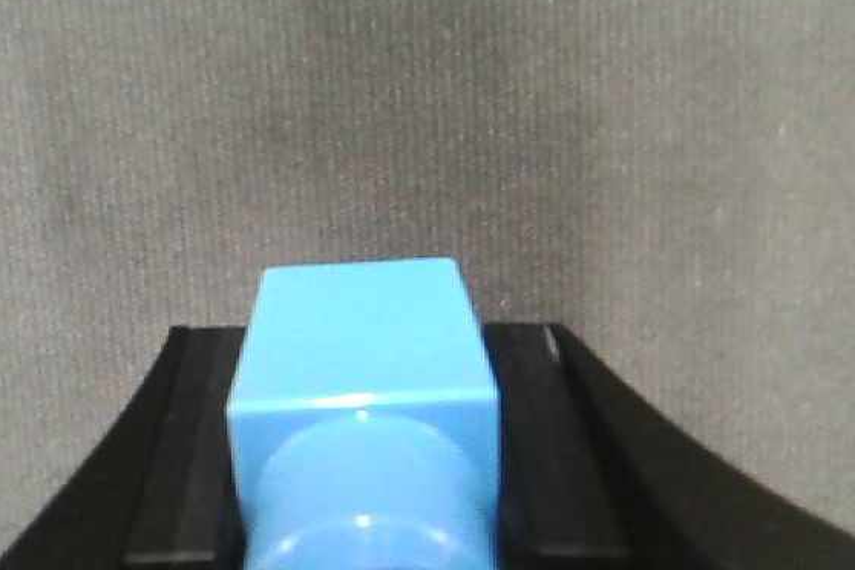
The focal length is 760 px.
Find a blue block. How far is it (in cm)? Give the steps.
Location: (362, 408)
Endpoints: (227, 414), (497, 414)
Span in pixels = 497 - 227 = 270 px
True span ≈ 2.9 cm
Distance = focal length * true span / span in pixels = 760 * 2.9 / 270 = 8.2 cm
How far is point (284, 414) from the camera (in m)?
0.081
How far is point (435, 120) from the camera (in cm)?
18.1
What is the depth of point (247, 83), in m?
0.180
